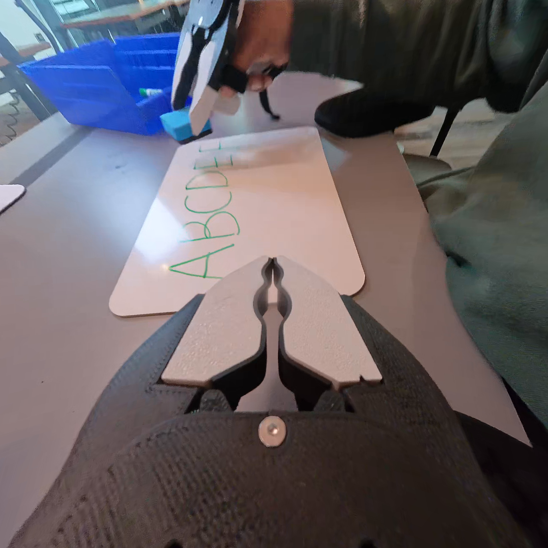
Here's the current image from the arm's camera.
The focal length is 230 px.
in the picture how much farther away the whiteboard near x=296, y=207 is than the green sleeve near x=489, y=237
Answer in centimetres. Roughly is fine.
~10 centimetres

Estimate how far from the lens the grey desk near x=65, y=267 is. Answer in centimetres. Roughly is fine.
~25 centimetres

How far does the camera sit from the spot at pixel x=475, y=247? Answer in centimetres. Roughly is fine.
~17 centimetres

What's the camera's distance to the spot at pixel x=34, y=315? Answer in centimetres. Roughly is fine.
~21 centimetres

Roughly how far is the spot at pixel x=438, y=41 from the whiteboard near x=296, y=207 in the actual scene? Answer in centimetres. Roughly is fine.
~25 centimetres

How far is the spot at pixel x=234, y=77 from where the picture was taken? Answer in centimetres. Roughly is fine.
~27 centimetres

